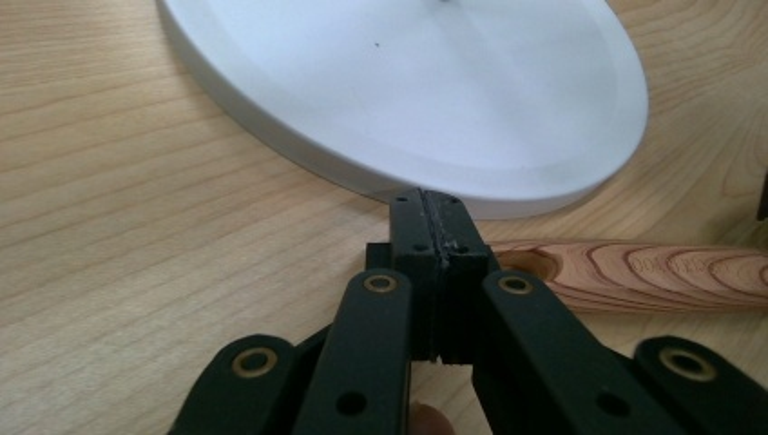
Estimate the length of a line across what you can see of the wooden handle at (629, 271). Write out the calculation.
Real size ≈ 1.9 cm
Edge pixels: (629, 243), (629, 310)
Size in the image = 310 − 243 = 67 px
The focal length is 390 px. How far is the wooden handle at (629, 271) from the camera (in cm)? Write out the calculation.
Depth = focal length × real size / size in the image = 390 × 1.9 / 67 = 11.1 cm
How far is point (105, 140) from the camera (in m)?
0.101
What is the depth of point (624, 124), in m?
0.155
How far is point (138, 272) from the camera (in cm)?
8.8
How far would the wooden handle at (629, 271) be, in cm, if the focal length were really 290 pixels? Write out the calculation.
Depth = focal length × real size / size in the image = 290 × 1.9 / 67 = 8.2 cm
